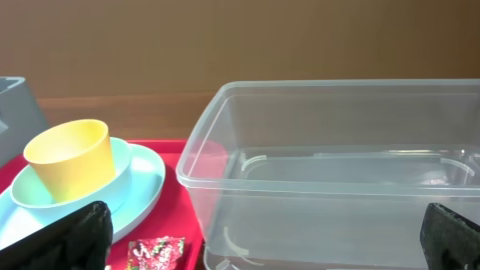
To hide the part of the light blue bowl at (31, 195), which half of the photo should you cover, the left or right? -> left
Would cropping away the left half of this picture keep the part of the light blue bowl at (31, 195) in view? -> no
